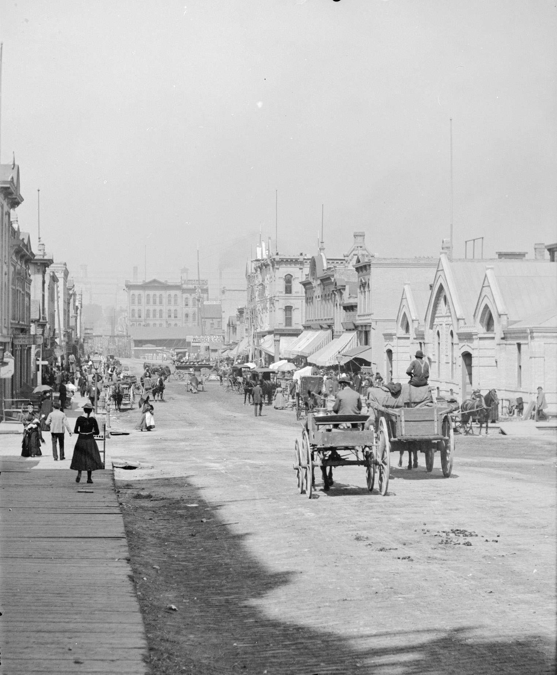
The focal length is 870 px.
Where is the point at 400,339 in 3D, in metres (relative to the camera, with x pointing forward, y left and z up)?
(54.12, -7.57, -0.12)

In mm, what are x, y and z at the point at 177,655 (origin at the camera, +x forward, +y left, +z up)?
(7582, 879, -2760)

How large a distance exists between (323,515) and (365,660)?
658 cm

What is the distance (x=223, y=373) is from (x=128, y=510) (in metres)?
61.1

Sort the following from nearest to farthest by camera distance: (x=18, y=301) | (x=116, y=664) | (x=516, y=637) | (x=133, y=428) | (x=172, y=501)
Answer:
(x=116, y=664) < (x=516, y=637) < (x=172, y=501) < (x=133, y=428) < (x=18, y=301)

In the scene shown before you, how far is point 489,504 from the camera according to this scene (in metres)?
14.8

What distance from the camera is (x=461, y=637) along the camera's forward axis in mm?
7992

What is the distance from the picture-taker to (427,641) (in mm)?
7871

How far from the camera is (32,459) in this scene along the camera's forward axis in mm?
21094

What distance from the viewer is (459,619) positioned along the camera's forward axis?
28.0ft

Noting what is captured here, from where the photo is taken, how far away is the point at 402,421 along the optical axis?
53.5ft

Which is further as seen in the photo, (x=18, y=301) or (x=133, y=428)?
(x=18, y=301)

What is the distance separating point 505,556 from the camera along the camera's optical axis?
36.0ft

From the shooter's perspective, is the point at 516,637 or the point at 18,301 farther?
the point at 18,301

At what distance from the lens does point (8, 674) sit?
20.7ft

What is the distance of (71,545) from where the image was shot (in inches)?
434

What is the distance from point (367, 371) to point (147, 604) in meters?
47.9

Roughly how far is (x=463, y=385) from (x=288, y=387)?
41.3 ft

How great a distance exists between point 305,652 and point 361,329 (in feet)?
179

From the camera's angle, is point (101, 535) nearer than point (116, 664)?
No

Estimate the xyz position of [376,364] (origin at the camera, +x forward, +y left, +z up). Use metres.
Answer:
(58.19, -6.53, -1.81)

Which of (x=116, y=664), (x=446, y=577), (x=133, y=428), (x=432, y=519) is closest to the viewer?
(x=116, y=664)

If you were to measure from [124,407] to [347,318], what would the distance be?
2620 centimetres
